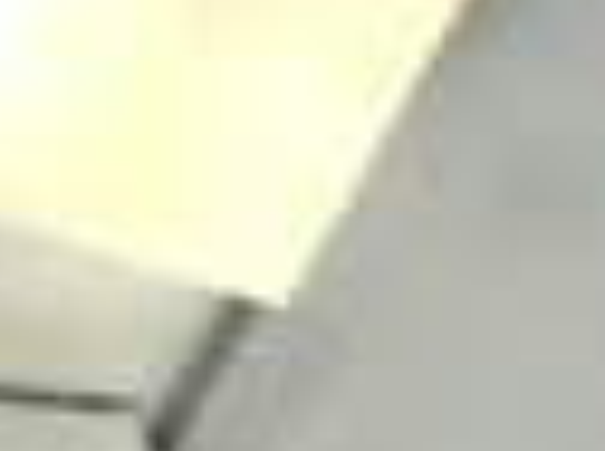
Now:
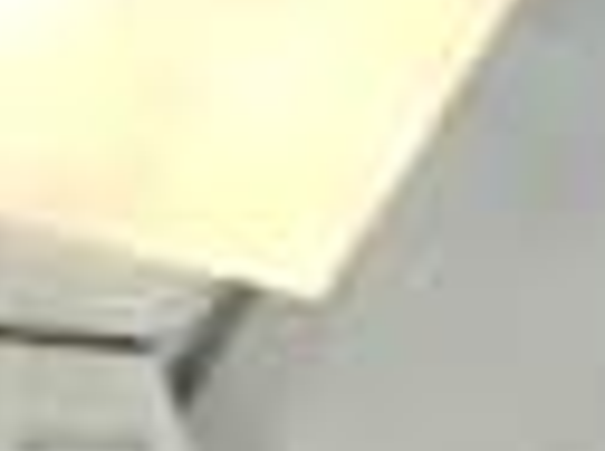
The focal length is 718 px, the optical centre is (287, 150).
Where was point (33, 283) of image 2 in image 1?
[10, 340]
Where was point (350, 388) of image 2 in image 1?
[331, 439]
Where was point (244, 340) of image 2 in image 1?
[224, 395]
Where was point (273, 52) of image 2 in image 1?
[232, 56]
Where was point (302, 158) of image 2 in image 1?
[264, 164]
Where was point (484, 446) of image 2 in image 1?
out of view
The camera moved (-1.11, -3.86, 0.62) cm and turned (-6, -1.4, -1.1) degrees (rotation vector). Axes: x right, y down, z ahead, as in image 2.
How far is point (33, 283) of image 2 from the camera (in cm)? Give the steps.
Match in image 1: (10, 340)
Lens distortion: too large to triangulate
Estimated depth ≈ 127.1 cm
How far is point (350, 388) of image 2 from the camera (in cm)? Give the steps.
Match in image 1: (331, 439)
Lens distortion: too large to triangulate
Estimated depth ≈ 104.4 cm
